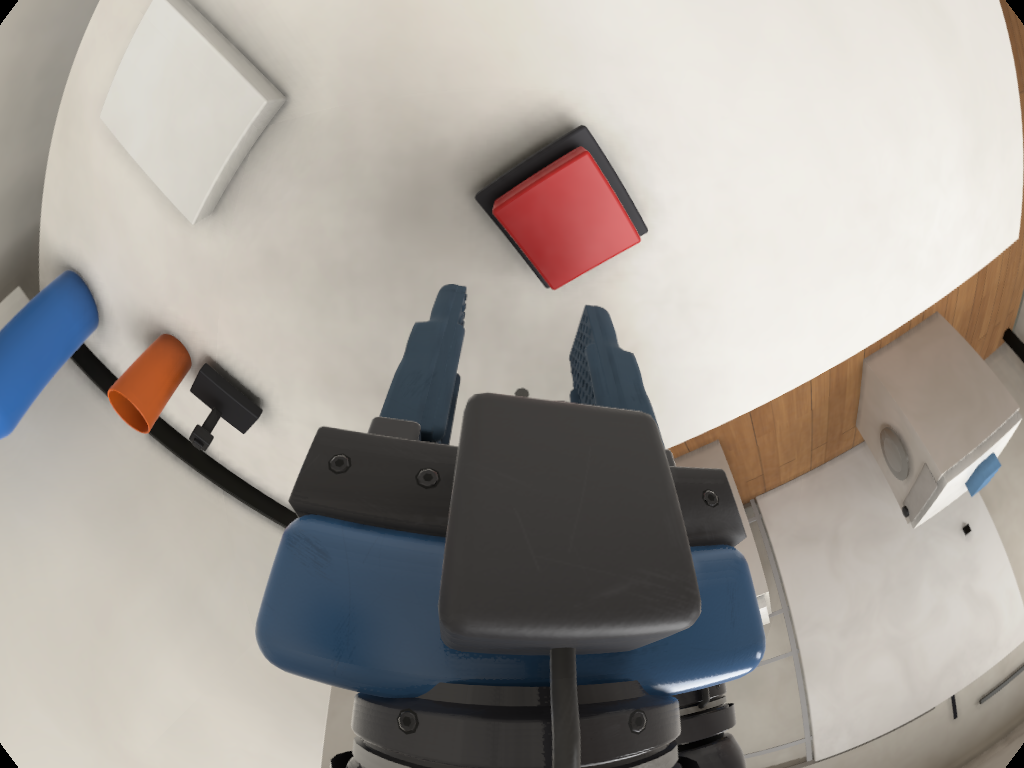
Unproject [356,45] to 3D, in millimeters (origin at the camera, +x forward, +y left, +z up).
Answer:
(138, 87, 190)

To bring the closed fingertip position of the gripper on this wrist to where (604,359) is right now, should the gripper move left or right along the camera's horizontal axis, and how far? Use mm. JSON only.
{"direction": "right", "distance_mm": 27}

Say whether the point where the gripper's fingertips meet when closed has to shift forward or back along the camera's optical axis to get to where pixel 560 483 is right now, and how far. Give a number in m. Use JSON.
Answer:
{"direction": "back", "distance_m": 0.110}

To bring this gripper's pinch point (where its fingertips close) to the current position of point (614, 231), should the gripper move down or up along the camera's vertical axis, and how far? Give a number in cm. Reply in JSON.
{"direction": "up", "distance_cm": 5.1}

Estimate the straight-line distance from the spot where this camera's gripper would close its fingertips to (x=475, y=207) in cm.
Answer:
10.2

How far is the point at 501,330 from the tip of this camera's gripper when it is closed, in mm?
118

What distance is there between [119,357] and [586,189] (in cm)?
55.8

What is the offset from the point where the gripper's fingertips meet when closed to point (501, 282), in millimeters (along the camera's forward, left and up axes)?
(90, 11, 42)

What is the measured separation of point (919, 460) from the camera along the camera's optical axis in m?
1.018

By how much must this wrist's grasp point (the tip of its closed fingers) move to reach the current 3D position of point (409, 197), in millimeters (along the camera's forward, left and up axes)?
(50, 67, 89)

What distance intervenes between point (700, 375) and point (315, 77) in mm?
359

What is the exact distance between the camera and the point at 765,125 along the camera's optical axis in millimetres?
157

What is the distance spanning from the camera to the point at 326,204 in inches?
8.10

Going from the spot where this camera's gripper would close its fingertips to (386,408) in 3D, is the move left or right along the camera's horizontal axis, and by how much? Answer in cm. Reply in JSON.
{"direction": "left", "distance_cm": 3.6}

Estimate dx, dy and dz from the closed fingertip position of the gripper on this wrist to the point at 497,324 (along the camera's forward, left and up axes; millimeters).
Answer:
(113, 14, 17)

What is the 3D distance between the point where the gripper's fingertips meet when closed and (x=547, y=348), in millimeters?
129

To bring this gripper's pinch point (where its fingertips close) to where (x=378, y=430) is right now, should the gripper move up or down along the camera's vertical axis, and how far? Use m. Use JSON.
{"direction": "down", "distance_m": 0.037}

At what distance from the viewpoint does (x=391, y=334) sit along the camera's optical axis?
27.7 cm

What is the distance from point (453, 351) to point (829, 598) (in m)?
2.785

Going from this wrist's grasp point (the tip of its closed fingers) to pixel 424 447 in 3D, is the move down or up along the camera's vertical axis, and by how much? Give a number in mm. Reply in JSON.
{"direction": "down", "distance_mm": 38}
